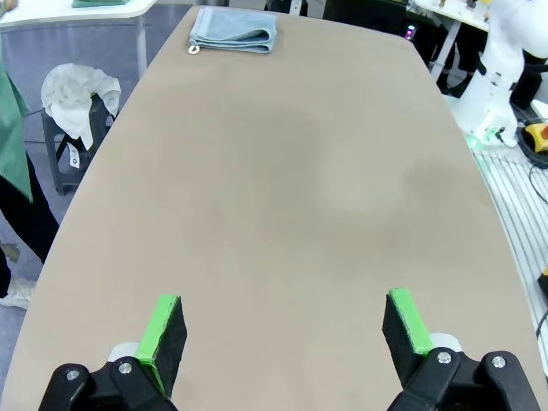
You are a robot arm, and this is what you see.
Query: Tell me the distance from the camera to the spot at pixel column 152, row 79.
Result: Around 59.3 centimeters
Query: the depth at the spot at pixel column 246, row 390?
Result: Around 30.0 centimeters
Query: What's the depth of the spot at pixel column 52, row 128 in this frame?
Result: Around 122.4 centimeters
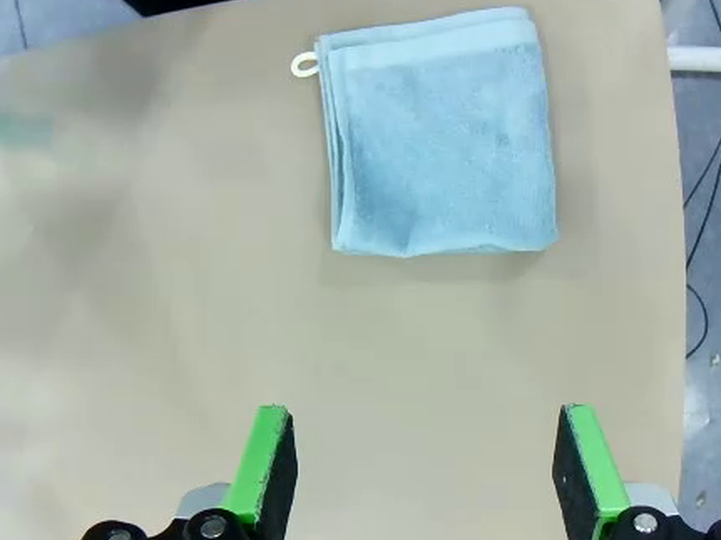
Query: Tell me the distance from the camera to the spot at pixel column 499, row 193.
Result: Around 41.9 centimeters
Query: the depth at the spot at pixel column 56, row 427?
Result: Around 52.2 centimeters
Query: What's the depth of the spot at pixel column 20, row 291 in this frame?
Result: Around 53.2 centimeters
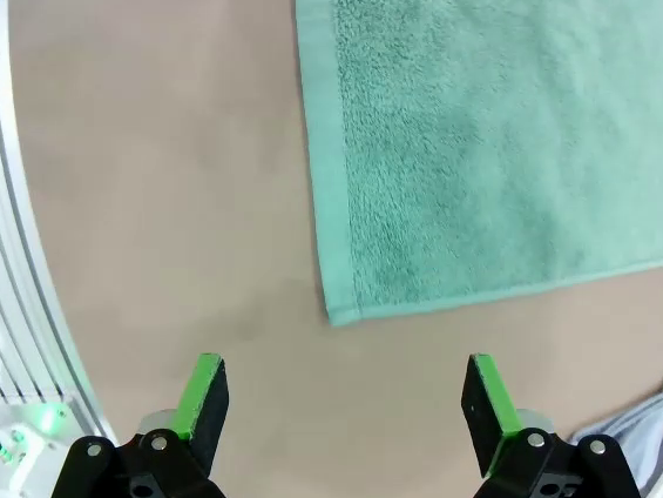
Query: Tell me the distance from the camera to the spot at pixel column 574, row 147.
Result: Around 22.6 centimeters
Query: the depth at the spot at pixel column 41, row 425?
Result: Around 37.7 centimeters
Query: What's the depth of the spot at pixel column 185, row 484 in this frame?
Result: Around 7.7 centimeters
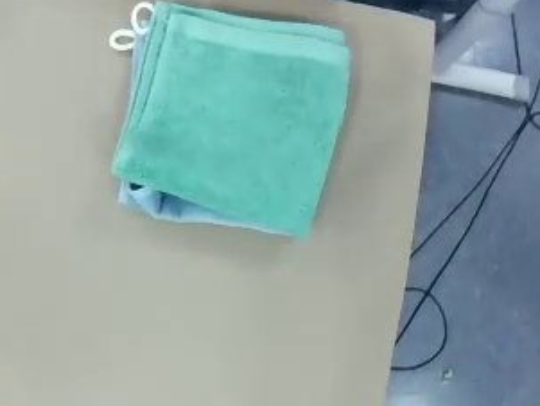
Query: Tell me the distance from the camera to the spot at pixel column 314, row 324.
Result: Around 57.7 centimeters
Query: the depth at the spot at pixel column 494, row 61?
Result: Around 154.1 centimeters
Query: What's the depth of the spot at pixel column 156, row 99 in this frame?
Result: Around 56.9 centimeters
